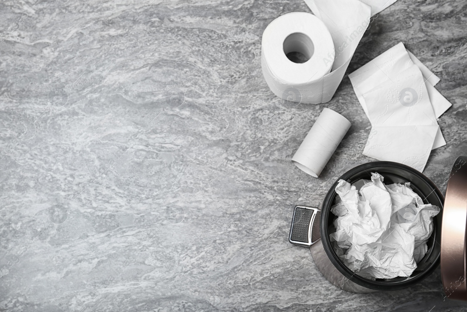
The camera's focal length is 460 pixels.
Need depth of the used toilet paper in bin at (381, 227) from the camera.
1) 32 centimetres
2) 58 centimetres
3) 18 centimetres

2

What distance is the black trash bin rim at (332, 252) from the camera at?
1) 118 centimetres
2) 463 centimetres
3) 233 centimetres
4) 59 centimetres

4

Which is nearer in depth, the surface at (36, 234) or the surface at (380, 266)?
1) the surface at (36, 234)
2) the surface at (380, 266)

2

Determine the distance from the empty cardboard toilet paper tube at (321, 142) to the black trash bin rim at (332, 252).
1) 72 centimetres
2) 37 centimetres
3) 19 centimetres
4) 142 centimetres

3

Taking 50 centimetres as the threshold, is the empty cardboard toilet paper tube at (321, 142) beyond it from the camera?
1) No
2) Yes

2

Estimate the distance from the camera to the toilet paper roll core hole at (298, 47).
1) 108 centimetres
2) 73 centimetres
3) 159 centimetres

2

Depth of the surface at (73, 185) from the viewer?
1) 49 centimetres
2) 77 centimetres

2

